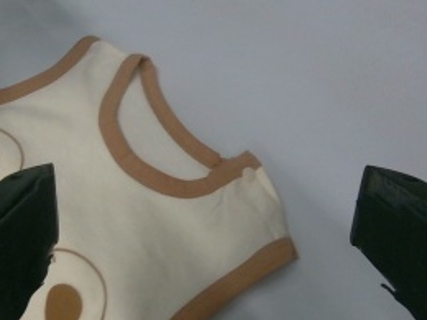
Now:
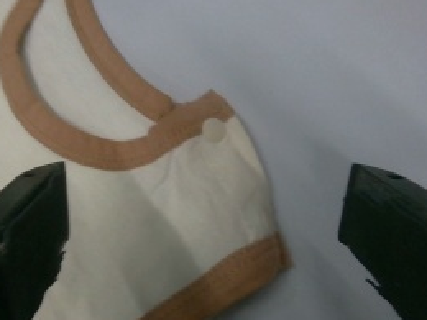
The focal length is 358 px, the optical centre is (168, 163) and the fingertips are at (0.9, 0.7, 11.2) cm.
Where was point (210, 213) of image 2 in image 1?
[250, 223]
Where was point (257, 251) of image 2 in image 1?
[279, 245]
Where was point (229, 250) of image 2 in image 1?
[263, 243]
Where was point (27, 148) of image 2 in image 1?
[125, 182]
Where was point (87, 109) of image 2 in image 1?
[164, 159]
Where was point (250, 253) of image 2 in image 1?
[275, 245]
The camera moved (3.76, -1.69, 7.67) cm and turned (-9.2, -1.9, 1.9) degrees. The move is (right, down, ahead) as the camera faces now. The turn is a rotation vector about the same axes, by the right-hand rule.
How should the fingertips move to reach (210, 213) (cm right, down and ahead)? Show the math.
In image 1: (250, 223)
Lens distortion: small
With the camera's turn undone = (250, 223) rotated by (9.2, 1.9, -1.9) degrees = (262, 162)
Disparity in x = 262 - 210 = 52 px
Pixels from centre = 262 - 168 = 94 px
Depth = (focal length * move right - pixels from centre * move ahead) / disparity = (358 * 3.76 - 94 * 7.67) / 52 = (1346.08 - 720.98) / 52 = 625.1 / 52 = 12.0 cm
Right of the camera = (x - centre x) * depth / focal length = (210 - 168) * 12.0 / 358 = 1.4 cm
Down from the camera = (y - centre y) * depth / focal length = (213 - 163) * 12.0 / 358 = 1.7 cm
From the fingertips = (right, down, depth) - fingertips = (1.4, 1.7, 12.0) - (0.9, 0.7, 11.2) = (0.5, 1.0, 0.8) cm
Between the fingers? maybe
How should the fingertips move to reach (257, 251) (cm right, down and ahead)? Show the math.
In image 1: (279, 245)
Lens distortion: small
With the camera's turn undone = (279, 245) rotated by (9.2, 1.9, -1.9) degrees = (291, 183)
Disparity in y = 183 - 251 = -68 px
Pixels from centre = 183 - 163 = 20 px
Depth = (focal length * move down - pixels from centre * move ahead) / disparity = (358 * (-1.69) - 20 * 7.67) / (-68) = (-605.02 - 153.4) / (-68) = -758.42 / (-68) = 11.2 cm
Right of the camera = (x - centre x) * depth / focal length = (257 - 168) * 11.2 / 358 = 2.8 cm
Down from the camera = (y - centre y) * depth / focal length = (251 - 163) * 11.2 / 358 = 2.8 cm
From the fingertips = (right, down, depth) - fingertips = (2.8, 2.8, 11.2) - (0.9, 0.7, 11.2) = (1.9, 2.1, 0.0) cm
Between the fingers? no
